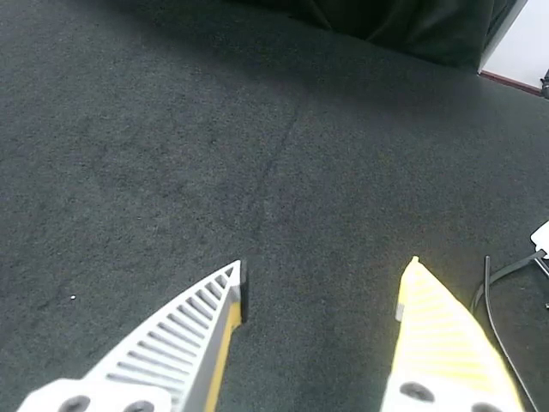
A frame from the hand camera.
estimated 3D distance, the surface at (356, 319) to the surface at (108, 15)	33.4 centimeters.
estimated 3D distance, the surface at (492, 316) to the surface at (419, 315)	19.2 centimeters.
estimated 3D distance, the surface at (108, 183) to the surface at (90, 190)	1.2 centimeters.
